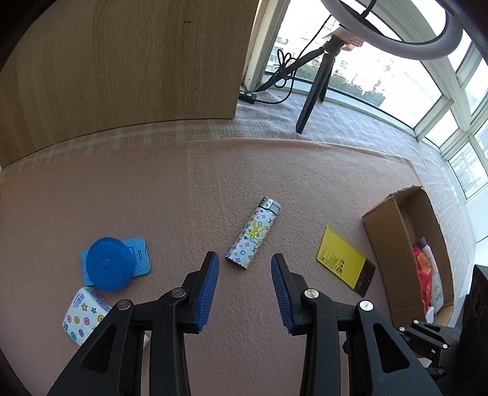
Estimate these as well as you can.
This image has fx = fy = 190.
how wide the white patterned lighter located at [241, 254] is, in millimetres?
For the white patterned lighter located at [241, 254], the width is 22 millimeters.

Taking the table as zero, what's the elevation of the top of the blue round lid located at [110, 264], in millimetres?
The top of the blue round lid located at [110, 264] is 20 millimeters above the table.

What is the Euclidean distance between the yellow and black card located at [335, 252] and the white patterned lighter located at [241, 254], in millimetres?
The real-world distance between the yellow and black card located at [335, 252] and the white patterned lighter located at [241, 254] is approximately 117 millimeters.

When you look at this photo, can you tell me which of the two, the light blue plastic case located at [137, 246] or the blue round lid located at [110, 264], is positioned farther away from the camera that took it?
When the light blue plastic case located at [137, 246] and the blue round lid located at [110, 264] are compared by camera distance, the farther is the light blue plastic case.

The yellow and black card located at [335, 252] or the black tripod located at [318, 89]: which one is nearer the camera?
In the comparison between the yellow and black card located at [335, 252] and the black tripod located at [318, 89], the closer to the camera is the yellow and black card.

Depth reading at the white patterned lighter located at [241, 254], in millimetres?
From the viewpoint of this photo, the white patterned lighter located at [241, 254] is 169 millimeters away.

